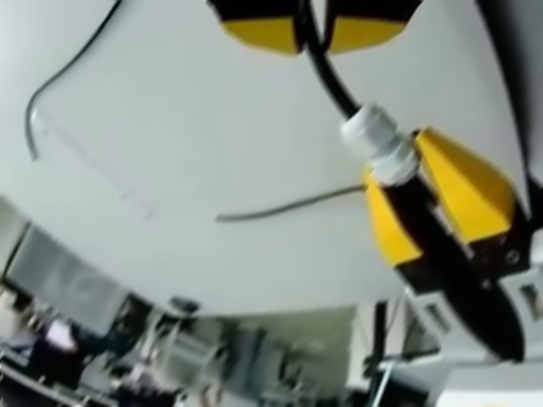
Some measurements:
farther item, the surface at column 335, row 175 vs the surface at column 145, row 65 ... The surface at column 335, row 175.
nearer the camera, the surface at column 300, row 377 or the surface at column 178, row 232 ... The surface at column 178, row 232.
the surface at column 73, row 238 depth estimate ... 0.839m.
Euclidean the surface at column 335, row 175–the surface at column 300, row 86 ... 0.129m.
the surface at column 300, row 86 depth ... 0.303m.
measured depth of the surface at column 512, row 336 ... 0.122m.
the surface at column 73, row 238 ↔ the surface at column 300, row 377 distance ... 4.420m.
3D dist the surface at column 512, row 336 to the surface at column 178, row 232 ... 0.574m.
